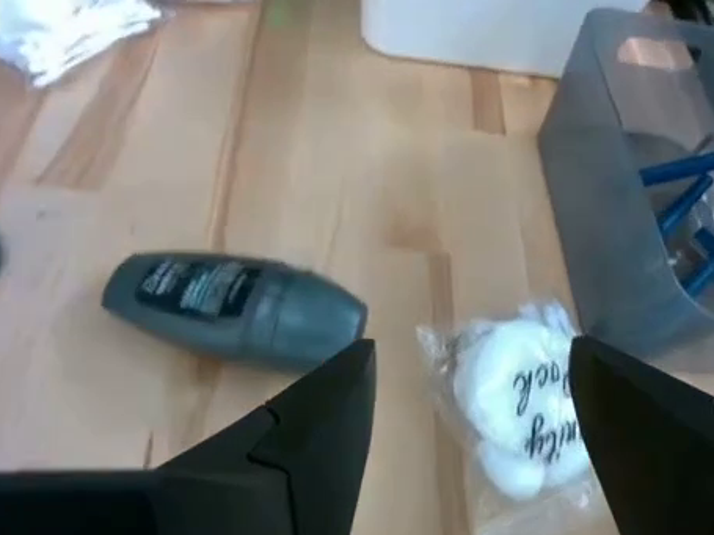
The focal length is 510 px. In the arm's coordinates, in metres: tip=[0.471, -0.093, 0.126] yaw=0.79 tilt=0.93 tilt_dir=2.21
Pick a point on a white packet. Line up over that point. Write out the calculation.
White packet: at (46, 36)
Where the gripper would land: (397, 480)
Gap right in the image ≈ -0.196 m
Gap up in the image ≈ 0.201 m
Image right, in the arm's axes = (cos(yaw), sin(yaw)) = (cos(0.79), sin(0.79)) = (0.704, 0.710)
Image up, in the arm's axes = (-sin(yaw), cos(yaw)) = (-0.710, 0.704)
Move = gap right × image right + gap up × image up = -0.196 × (0.704, 0.710) + 0.201 × (-0.710, 0.704) = (-0.281, 0.002) m
Goal = tip + move = (0.471, -0.093) + (-0.281, 0.002) = (0.190, -0.091) m
Length of the move = √((-0.281)² + 0.002²) = 0.281 m
Lined up to begin with (within 0.02 m)? 0.281 ≥ 0.02, so no
